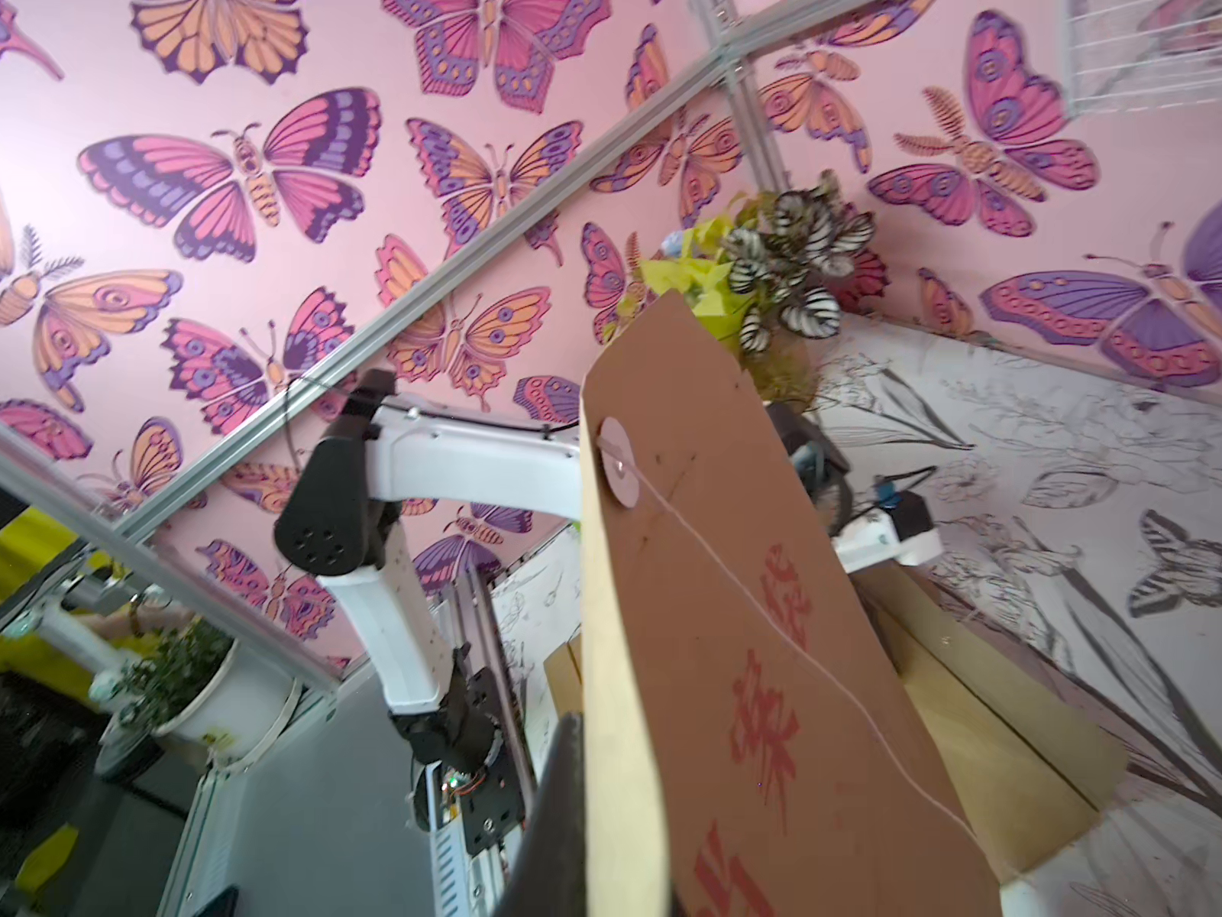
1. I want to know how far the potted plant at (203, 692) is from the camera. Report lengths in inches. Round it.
Around 31 inches
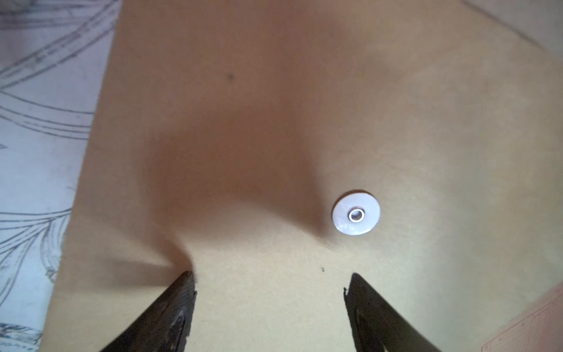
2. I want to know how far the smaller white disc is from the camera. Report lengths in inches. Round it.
Around 4 inches
